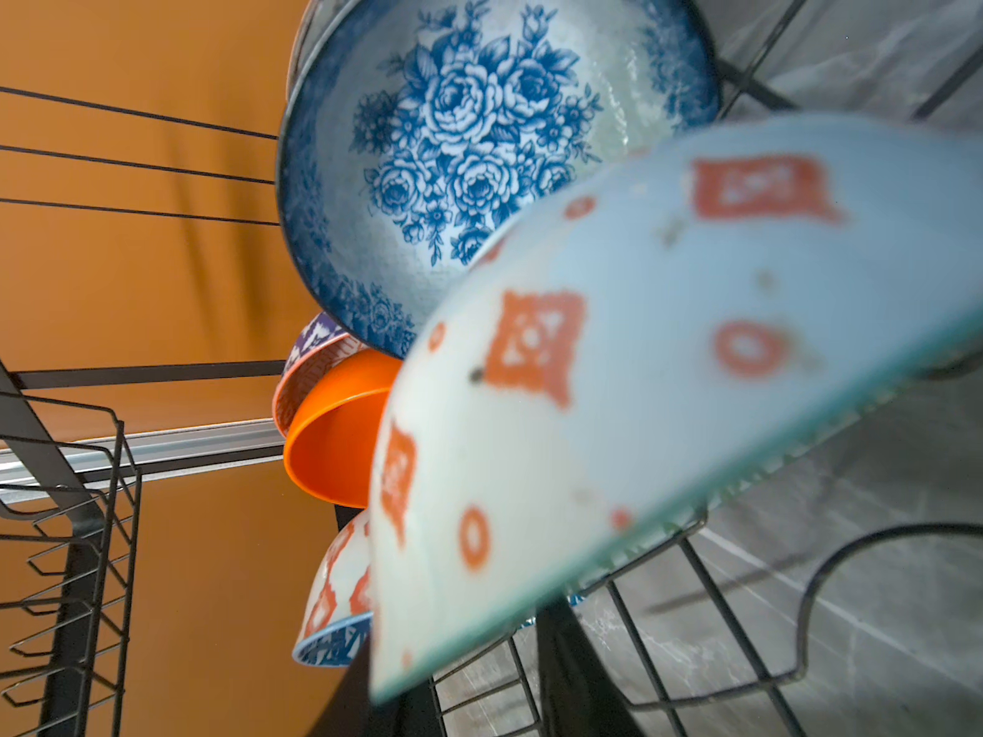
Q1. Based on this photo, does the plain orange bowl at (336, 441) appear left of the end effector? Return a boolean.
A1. True

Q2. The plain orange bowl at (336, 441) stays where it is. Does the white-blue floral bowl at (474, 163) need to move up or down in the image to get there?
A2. down

